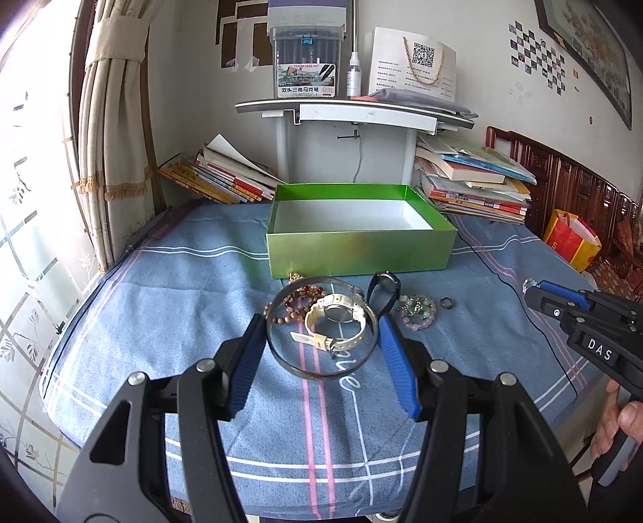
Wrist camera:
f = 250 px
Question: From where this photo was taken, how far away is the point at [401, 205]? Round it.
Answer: about 20 inches

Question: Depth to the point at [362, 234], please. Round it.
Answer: about 12 inches

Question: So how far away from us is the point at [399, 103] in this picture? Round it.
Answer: about 16 inches

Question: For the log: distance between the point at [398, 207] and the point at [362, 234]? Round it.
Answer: about 9 inches

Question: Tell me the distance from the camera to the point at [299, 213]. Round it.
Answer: about 19 inches

